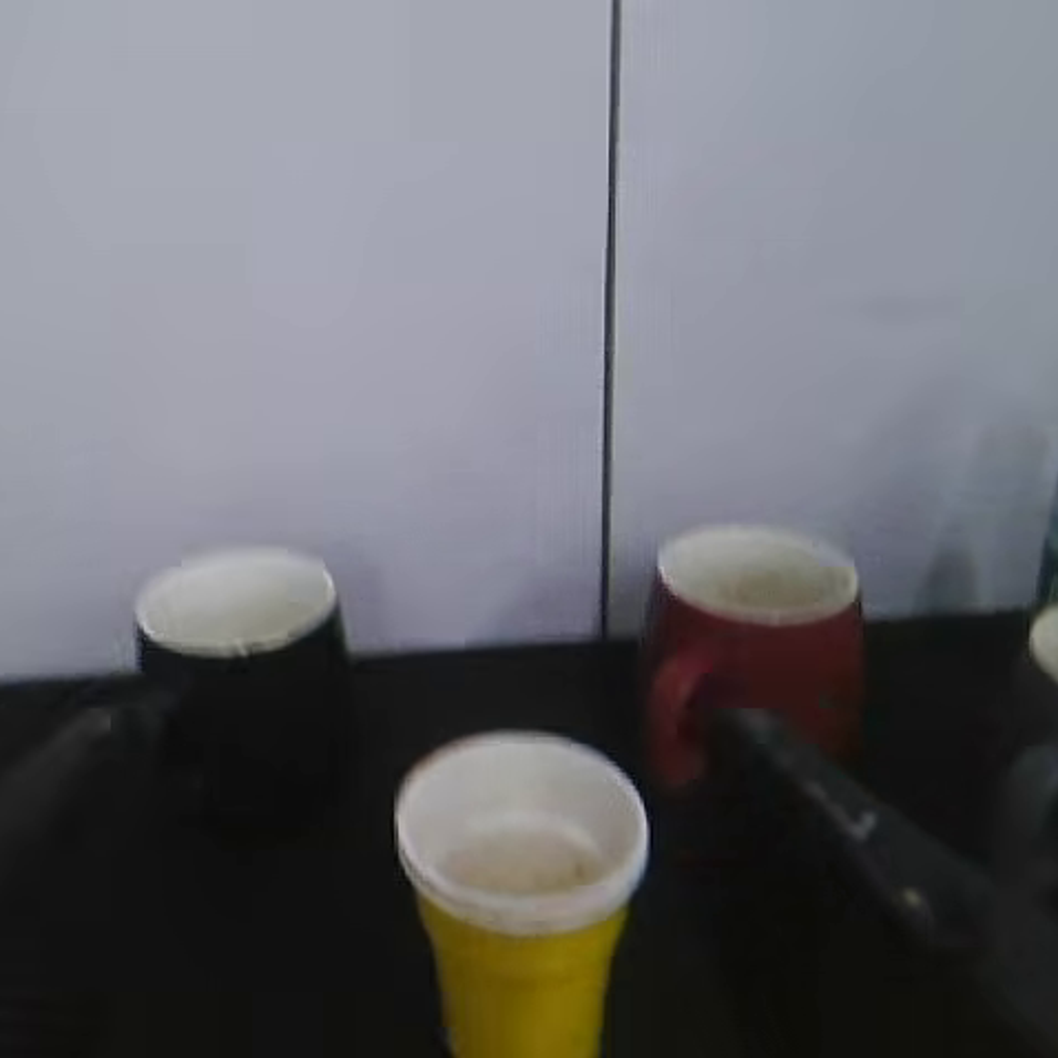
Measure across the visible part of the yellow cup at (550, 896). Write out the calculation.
Real size ≈ 5.8 cm
Edge pixels: (415, 896), (631, 896)
Size in pixels = 631 - 415 = 216 px
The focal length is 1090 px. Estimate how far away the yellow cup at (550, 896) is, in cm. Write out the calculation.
Distance from the camera = focal length * real size / size in pixels = 1090 * 5.8 / 216 = 29.3 cm
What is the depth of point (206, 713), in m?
0.42
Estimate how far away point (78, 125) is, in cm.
47.6
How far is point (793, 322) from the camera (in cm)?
51.9
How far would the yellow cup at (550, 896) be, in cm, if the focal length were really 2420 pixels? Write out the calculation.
Distance from the camera = focal length * real size / size in pixels = 2420 * 5.8 / 216 = 65.0 cm
